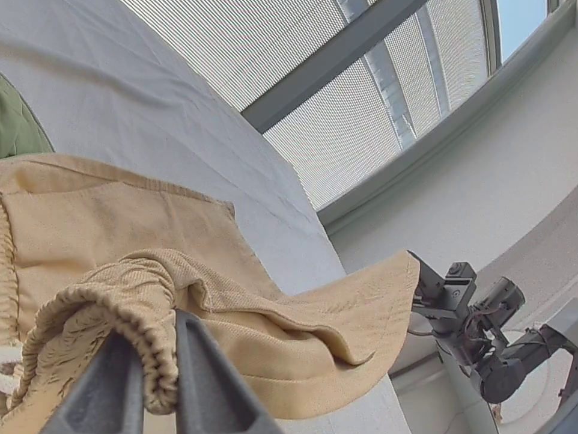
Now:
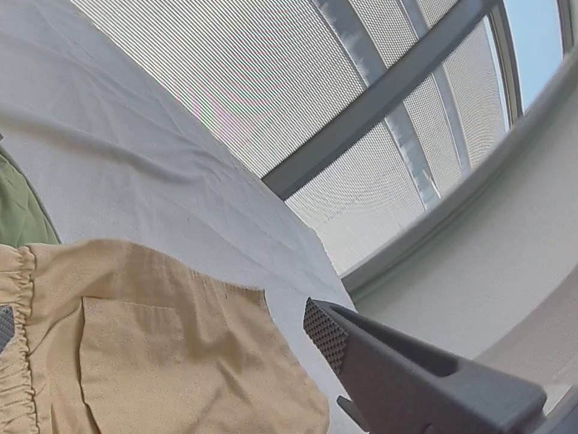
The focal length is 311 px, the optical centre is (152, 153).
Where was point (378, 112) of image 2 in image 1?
[358, 48]
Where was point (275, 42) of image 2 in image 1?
out of view
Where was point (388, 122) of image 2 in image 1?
[368, 60]
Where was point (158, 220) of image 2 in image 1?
[138, 137]
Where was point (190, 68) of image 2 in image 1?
[170, 1]
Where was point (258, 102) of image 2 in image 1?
[237, 36]
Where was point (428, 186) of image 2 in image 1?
[403, 126]
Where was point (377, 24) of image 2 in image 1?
out of view
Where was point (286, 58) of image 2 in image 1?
out of view
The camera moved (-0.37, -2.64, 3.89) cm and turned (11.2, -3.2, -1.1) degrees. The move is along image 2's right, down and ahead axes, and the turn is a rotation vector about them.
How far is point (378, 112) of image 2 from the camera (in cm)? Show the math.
In image 1: (358, 48)
Lens distortion: too large to triangulate
Estimated depth ~ 122.3 cm
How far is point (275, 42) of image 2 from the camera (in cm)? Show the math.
In image 1: out of view, so can't triangulate
Estimated depth ~ 117.1 cm
